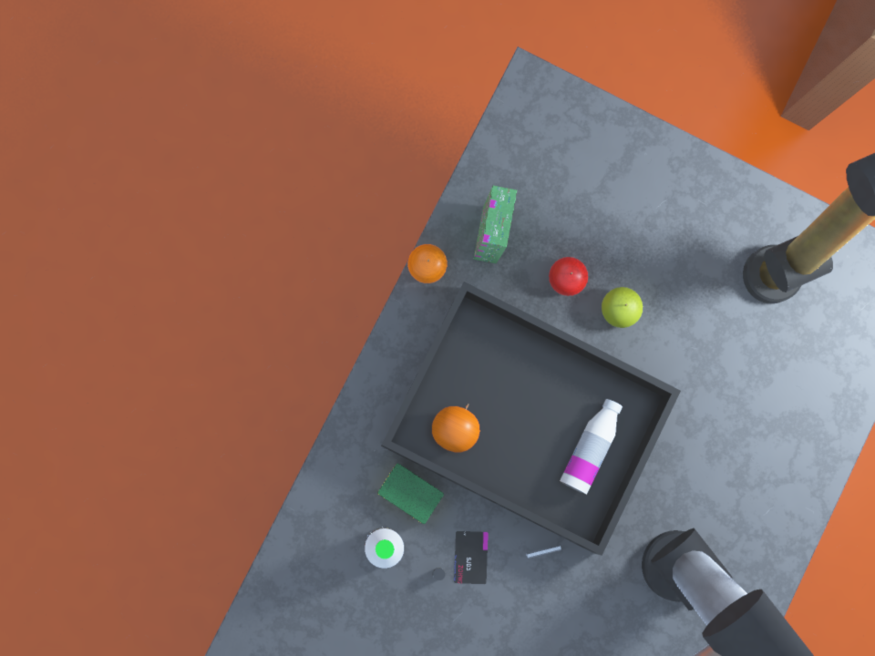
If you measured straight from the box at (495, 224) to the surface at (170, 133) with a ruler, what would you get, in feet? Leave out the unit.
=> 3.7
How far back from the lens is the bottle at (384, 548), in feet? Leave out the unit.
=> 7.7
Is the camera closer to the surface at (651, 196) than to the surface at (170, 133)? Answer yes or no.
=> Yes
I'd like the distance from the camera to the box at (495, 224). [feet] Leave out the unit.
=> 7.8
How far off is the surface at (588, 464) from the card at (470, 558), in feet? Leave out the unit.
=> 0.8
